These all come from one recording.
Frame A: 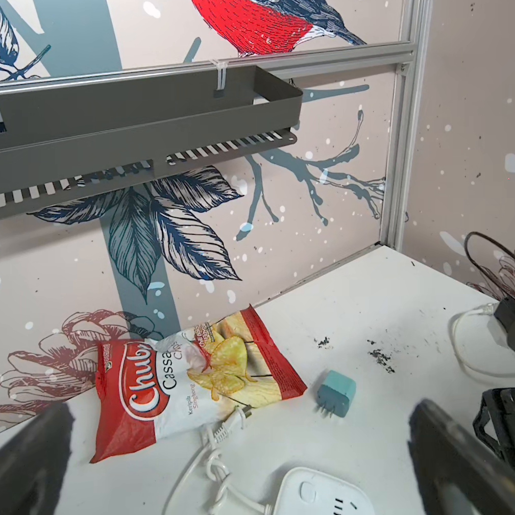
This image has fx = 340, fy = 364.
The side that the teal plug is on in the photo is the right.
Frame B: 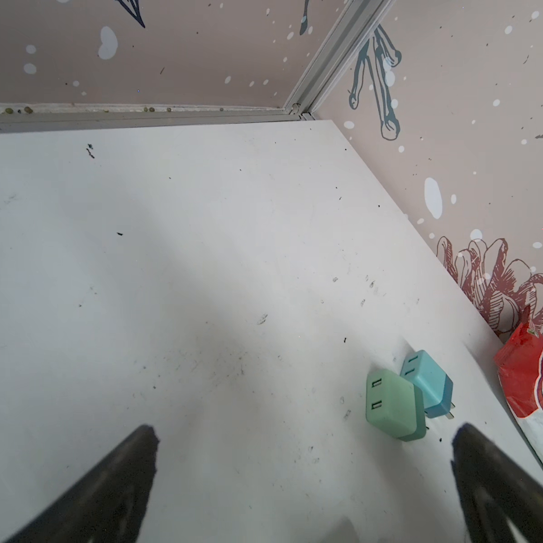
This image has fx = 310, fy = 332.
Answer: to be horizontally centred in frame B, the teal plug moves left.
